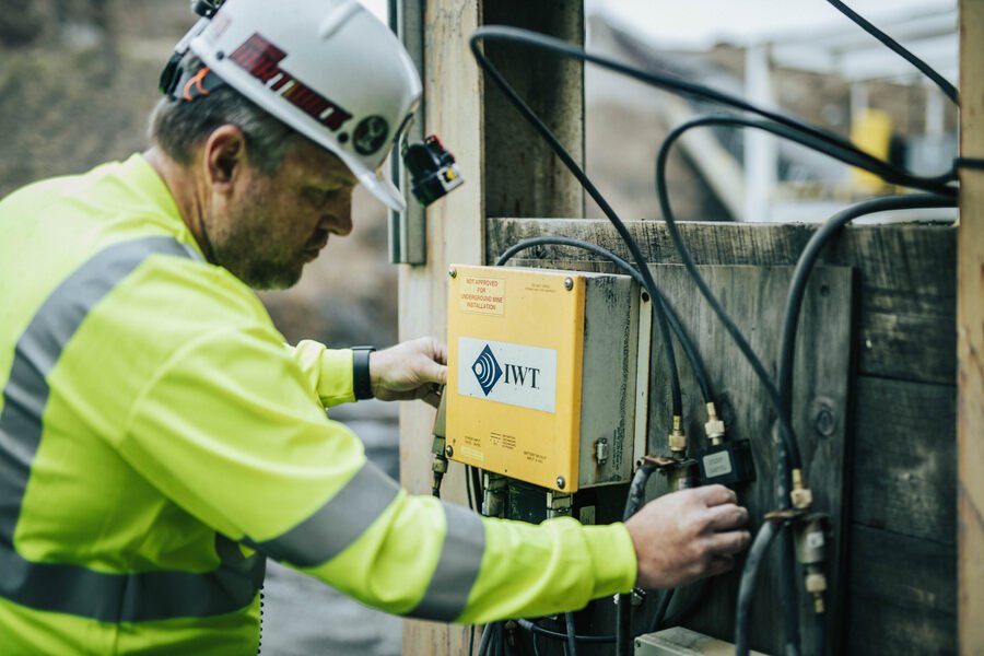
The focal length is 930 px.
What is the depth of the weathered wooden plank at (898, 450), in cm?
128.8
